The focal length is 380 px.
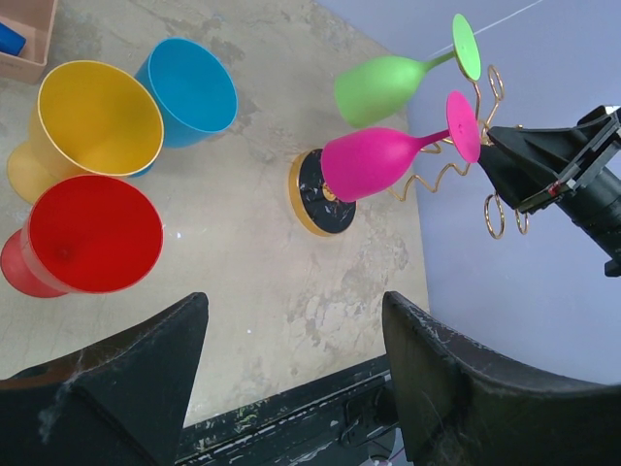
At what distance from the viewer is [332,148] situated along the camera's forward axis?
0.466 m

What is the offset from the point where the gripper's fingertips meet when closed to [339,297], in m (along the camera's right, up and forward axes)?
(0.051, -0.084, 0.527)

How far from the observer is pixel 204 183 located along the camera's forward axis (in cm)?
50.8

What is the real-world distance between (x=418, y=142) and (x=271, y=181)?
0.843 feet

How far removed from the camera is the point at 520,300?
0.798 meters

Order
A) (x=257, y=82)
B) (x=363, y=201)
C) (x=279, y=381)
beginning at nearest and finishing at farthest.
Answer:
(x=279, y=381)
(x=257, y=82)
(x=363, y=201)

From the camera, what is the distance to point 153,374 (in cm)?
9.7

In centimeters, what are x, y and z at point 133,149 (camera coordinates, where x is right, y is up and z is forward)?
(-15.6, 7.5, 32.0)

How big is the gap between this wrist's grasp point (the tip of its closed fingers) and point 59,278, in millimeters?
174

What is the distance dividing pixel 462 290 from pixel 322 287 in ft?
1.346

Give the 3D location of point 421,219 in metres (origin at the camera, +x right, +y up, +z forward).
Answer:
(0.269, 0.041, 0.956)

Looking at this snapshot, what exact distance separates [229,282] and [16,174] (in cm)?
26.2

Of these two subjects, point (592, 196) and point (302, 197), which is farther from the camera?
point (302, 197)

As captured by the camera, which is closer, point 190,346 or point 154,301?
point 190,346

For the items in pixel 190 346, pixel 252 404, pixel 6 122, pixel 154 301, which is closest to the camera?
pixel 190 346

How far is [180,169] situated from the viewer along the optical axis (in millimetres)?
485

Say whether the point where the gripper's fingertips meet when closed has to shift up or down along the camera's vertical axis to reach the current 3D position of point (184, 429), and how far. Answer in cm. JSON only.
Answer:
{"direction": "down", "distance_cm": 20.6}

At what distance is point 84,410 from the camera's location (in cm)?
6.8

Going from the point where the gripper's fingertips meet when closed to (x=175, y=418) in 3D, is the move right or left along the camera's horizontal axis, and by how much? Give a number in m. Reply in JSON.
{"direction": "left", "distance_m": 0.034}

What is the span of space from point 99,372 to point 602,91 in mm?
921

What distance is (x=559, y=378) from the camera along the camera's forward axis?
70mm

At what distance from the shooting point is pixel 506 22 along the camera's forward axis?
84.3cm

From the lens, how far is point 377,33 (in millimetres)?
868

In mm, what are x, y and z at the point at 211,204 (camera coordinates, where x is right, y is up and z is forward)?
(-141, 43, 511)

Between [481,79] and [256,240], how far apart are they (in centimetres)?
67.8

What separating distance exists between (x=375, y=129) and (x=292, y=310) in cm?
30.3

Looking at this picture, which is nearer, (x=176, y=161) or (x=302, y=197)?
(x=176, y=161)
